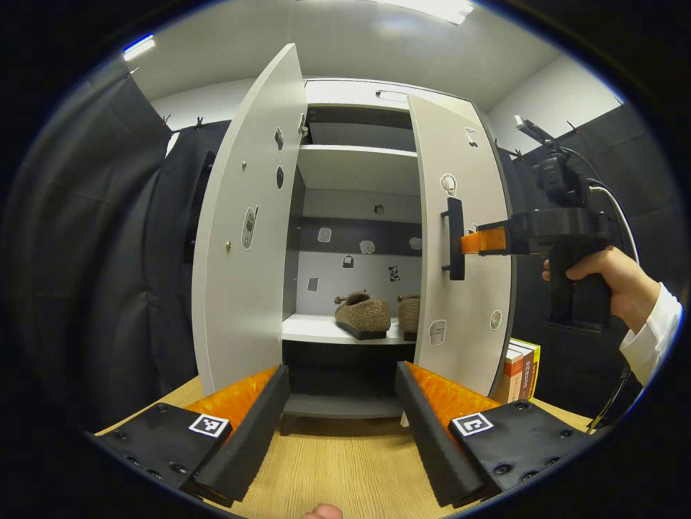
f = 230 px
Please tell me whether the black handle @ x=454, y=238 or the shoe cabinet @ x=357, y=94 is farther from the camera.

The shoe cabinet, I'd say.

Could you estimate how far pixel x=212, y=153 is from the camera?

35.8 inches, roughly.

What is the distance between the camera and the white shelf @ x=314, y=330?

Depth: 19.3 inches.

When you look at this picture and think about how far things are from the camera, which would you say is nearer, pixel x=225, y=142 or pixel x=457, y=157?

Pretty sure it's pixel x=225, y=142.

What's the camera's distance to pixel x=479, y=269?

15.7 inches, roughly.

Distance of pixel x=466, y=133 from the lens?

Its depth is about 17.1 inches.

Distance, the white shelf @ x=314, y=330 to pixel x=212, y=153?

~42.5 inches

